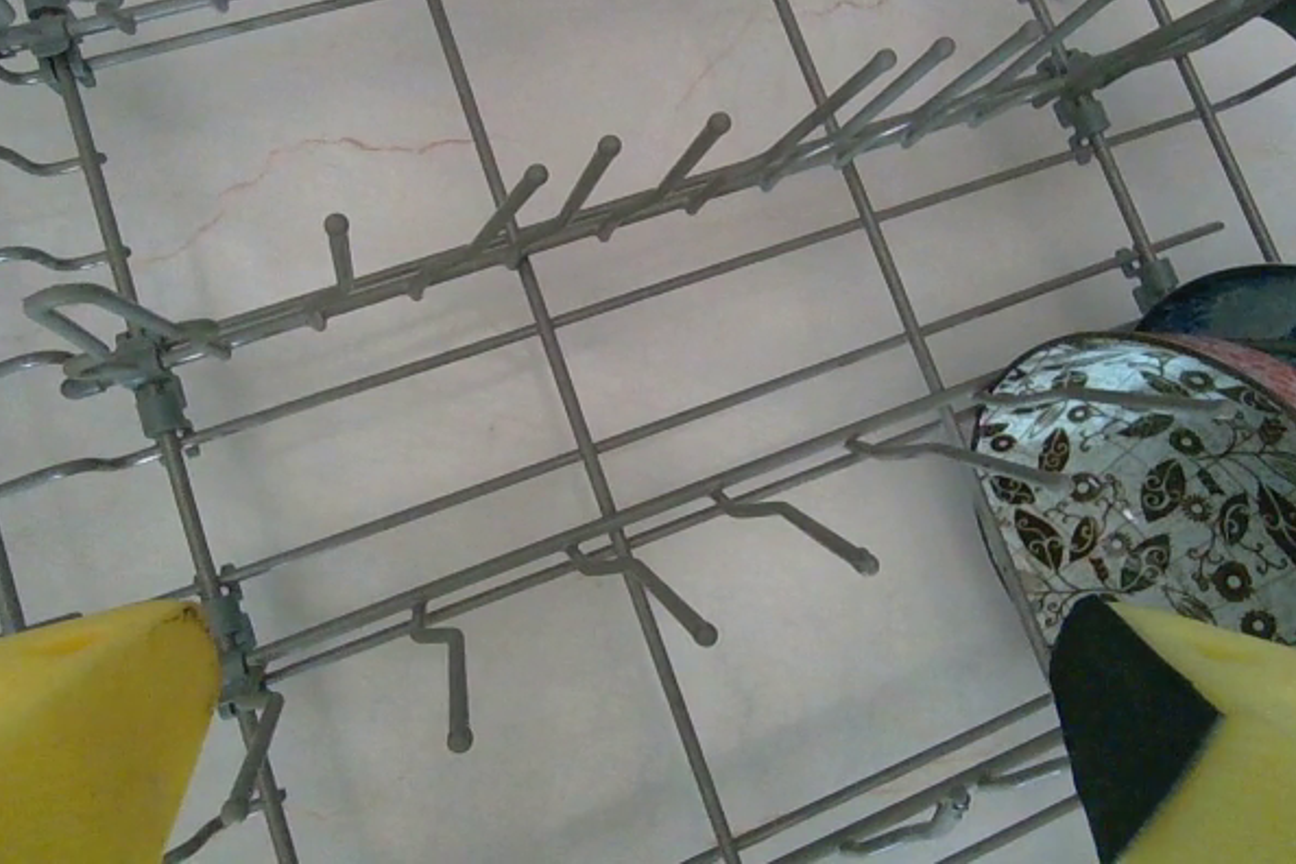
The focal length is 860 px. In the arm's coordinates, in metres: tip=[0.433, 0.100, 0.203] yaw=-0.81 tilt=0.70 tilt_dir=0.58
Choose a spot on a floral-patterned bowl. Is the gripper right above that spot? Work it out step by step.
Floral-patterned bowl: pixel (1157, 474)
Where the gripper would land: (554, 573)
Error right in the image ~ 0.182 m
Error up in the image ~ 0.030 m
Image right, in the arm's axes = (cos(yaw), sin(yaw)) = (cos(-0.81), sin(-0.81)) = (0.689, -0.724)
Image up, in the arm's axes = (-sin(yaw), cos(yaw)) = (0.724, 0.689)
Move = error right * image right + error up * image up = 0.182 * (0.689, -0.724) + 0.030 * (0.724, 0.689) = (0.147, -0.111) m
Goal = tip + move = (0.433, 0.100) + (0.147, -0.111) = (0.580, -0.011) m
Distance to move = sqrt(0.147**2 + (-0.111)**2) = 0.184 m
Lined up (within 0.02 m)? 0.184 >= 0.02, so no
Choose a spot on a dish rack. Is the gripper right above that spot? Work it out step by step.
Dish rack: pixel (522, 247)
Where the gripper would land: (554, 573)
Error right in the image ~ -0.013 m
Error up in the image ~ 0.094 m
Image right, in the arm's axes = (cos(yaw), sin(yaw)) = (cos(-0.81), sin(-0.81)) = (0.689, -0.724)
Image up, in the arm's axes = (-sin(yaw), cos(yaw)) = (0.724, 0.689)
Move = error right * image right + error up * image up = -0.013 * (0.689, -0.724) + 0.094 * (0.724, 0.689) = (0.059, 0.074) m
Goal = tip + move = (0.433, 0.100) + (0.059, 0.074) = (0.492, 0.174) m
Distance to move = sqrt(0.059**2 + 0.074**2) = 0.095 m
Lined up (within 0.02 m)? 0.095 >= 0.02, so no
